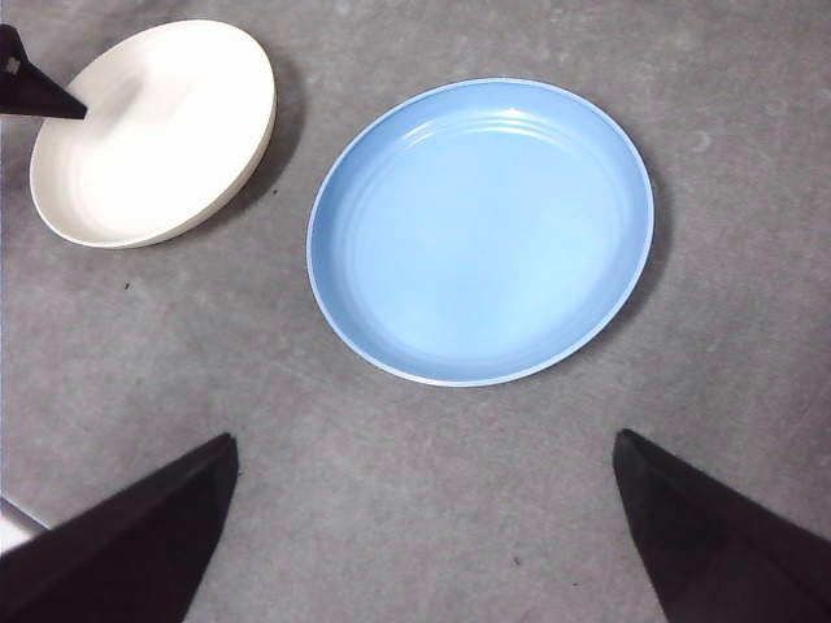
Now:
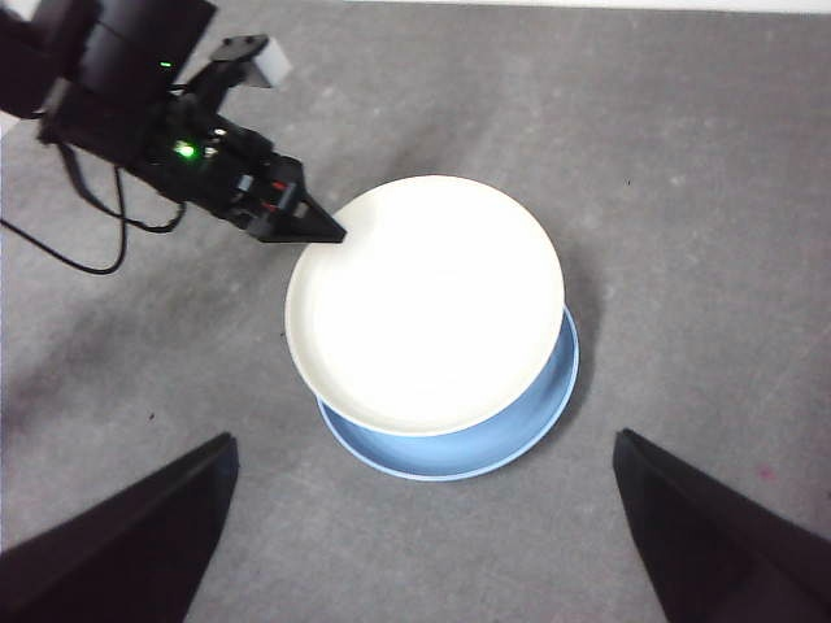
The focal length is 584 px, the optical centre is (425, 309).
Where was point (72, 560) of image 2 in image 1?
on the gripper
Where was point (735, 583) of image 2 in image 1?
on the gripper
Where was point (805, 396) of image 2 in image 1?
out of view
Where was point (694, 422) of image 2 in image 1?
[803, 326]
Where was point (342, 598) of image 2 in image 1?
[335, 512]
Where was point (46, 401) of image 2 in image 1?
[15, 263]
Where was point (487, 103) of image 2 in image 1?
out of view
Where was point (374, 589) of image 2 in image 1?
[372, 505]
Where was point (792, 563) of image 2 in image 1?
on the gripper
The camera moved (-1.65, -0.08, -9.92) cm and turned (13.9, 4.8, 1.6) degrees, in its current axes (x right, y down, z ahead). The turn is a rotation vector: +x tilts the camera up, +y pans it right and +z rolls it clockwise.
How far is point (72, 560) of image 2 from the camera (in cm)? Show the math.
Same point in image 1: it moves with the camera, so can't triangulate
Depth by eye ≈ 7.5 cm
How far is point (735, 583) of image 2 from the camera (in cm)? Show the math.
Same point in image 1: it moves with the camera, so can't triangulate
Depth by eye ≈ 8.2 cm
